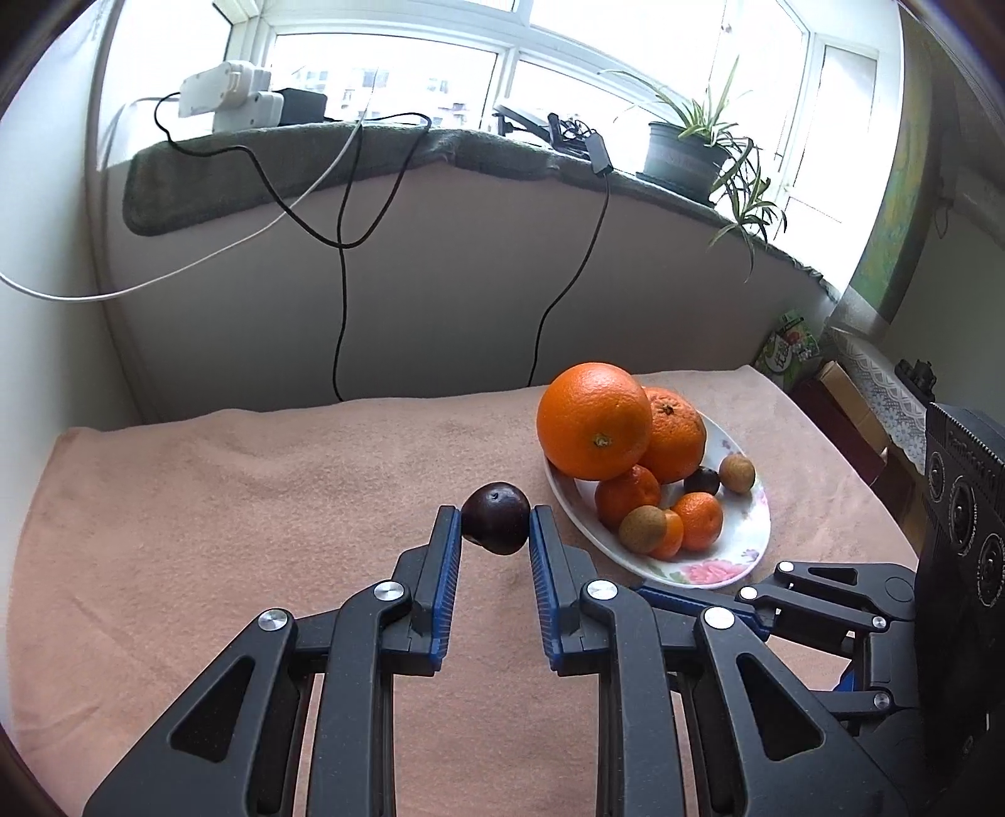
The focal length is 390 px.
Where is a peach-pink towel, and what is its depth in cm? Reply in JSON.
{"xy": [252, 503], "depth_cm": 18.5}
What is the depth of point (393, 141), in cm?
26.6
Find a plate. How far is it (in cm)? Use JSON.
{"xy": [723, 569], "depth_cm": 18.5}
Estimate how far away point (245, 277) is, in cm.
28.5
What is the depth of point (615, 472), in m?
0.19
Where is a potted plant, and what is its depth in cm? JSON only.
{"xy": [685, 151], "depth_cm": 42.8}
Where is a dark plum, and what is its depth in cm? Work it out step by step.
Location: (497, 519)
Opposite edges: (495, 482), (495, 554)
Size in the image = 554 - 482 = 72 px
True size ≈ 2.4 cm
Distance from the camera = focal length · true size / size in the image = 390 · 2.4 / 72 = 13.0 cm
